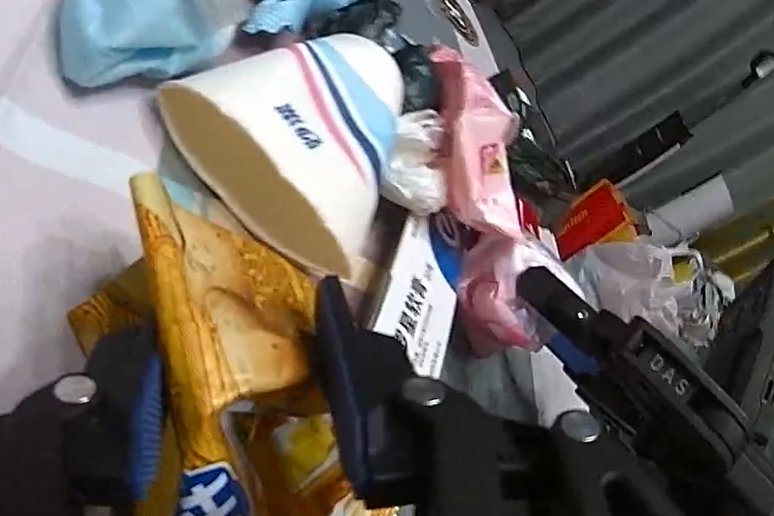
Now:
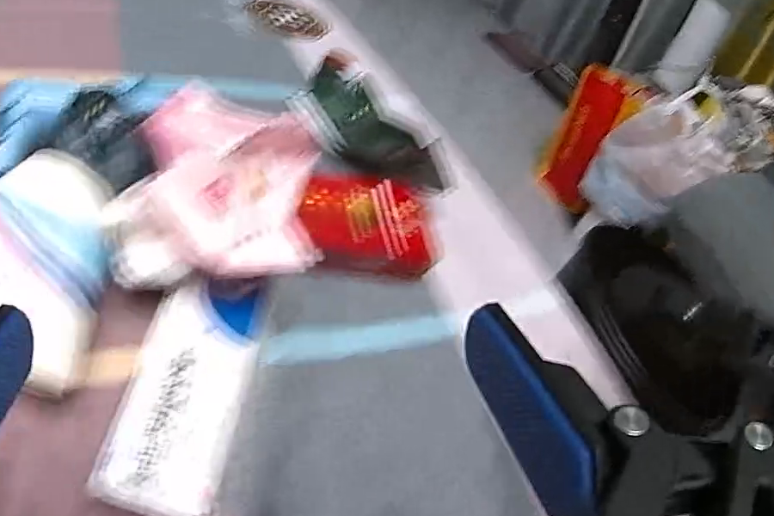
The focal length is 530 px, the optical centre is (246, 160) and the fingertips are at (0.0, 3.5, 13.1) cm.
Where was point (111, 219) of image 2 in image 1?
[408, 133]
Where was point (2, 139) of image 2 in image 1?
out of view
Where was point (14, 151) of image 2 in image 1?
[301, 14]
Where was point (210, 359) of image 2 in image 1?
[435, 291]
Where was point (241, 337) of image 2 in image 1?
[451, 281]
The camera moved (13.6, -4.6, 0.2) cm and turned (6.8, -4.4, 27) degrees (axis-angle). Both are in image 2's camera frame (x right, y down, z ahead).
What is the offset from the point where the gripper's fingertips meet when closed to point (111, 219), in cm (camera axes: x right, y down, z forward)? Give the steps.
In image 1: (408, 133)
Lens distortion: small
With the camera's turn undone = (408, 133) rotated by (-6.8, 4.4, -27) degrees = (435, 112)
Disparity in x = 435 - 111 = 324 px
Pixels from centre = 435 - 246 = 189 px
Depth = (focal length * move right - pixels from centre * move ahead) / disparity = (530 * 13.6 - 189 * 0.2) / 324 = (7208 - 37.8) / 324 = 7170.2 / 324 = 22.1 cm
Right of the camera: about -5.8 cm
Down from the camera: about 2.5 cm
Offset = (right, down, depth) - fingertips = (-5.8, 2.5, 22.1) - (0.0, 3.5, 13.1) = (-5.8, -1.0, 9.0) cm
Between the fingers? no
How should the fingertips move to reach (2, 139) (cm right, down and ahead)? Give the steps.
In image 1: out of view, so can't triangulate
Depth: about 26.5 cm
Right of the camera: about -13.2 cm
Down from the camera: about -1.1 cm
Offset = (right, down, depth) - fingertips = (-13.2, -1.1, 26.5) - (0.0, 3.5, 13.1) = (-13.2, -4.6, 13.4) cm
Between the fingers? no
